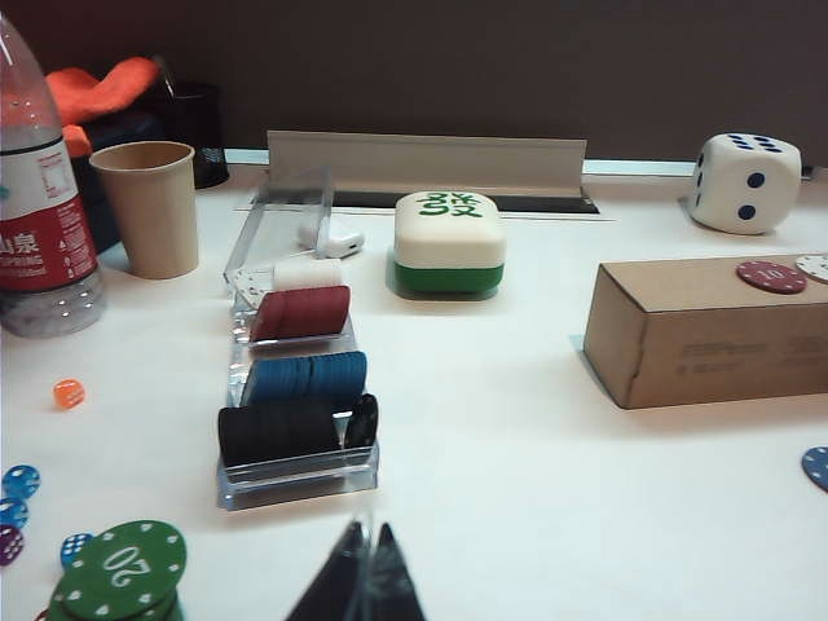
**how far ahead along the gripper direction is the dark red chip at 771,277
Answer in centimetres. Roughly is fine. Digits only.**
26

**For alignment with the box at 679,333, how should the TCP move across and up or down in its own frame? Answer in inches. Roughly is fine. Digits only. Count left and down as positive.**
(-6, 4)

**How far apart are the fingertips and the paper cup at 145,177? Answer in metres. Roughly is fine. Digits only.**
0.41

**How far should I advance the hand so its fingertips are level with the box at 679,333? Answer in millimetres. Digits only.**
220

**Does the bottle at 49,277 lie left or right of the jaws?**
left

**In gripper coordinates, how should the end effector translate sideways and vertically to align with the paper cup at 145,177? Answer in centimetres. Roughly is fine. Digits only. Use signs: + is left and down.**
(20, 4)

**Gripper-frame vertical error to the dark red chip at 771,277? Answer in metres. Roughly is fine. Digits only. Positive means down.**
0.07

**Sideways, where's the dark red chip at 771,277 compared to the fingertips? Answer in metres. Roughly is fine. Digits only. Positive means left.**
-0.21

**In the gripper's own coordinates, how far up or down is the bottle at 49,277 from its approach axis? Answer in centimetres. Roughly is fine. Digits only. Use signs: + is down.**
9

